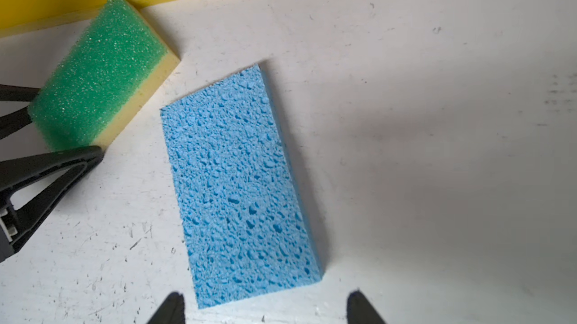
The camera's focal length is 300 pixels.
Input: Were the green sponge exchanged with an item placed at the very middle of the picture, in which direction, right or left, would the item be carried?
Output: left
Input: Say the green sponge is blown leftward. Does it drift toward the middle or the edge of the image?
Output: the edge
